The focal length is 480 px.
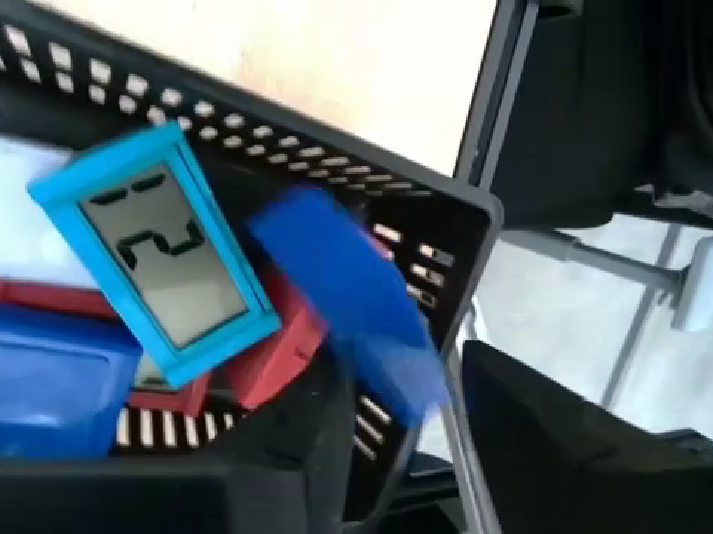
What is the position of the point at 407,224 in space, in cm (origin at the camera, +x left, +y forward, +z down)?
(-1.7, 15.7, -1.4)

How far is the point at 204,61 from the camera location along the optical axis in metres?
0.139

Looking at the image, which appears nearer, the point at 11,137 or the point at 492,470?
the point at 492,470

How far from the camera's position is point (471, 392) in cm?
9.8

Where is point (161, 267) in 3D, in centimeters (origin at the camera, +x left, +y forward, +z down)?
(4.6, 11.4, 0.0)

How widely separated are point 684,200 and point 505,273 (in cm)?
67.5

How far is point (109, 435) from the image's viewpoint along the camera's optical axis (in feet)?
0.412

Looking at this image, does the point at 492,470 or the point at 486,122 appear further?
the point at 486,122

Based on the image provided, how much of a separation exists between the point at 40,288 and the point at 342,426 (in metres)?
0.091

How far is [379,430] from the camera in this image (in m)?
0.153

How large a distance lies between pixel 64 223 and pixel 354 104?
99 mm

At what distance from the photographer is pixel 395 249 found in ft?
0.529

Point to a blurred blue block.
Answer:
(345, 303)

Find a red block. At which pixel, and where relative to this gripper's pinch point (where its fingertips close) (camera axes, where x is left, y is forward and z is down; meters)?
(278, 349), offset (0.032, 0.022, 0.002)

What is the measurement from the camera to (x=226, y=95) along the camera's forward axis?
94mm

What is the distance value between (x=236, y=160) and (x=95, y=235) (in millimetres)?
55

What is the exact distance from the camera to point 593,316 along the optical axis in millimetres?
1372

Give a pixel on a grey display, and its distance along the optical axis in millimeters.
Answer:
[158,254], 113 millimeters

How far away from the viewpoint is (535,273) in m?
1.207

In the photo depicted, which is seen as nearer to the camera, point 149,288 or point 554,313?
point 149,288
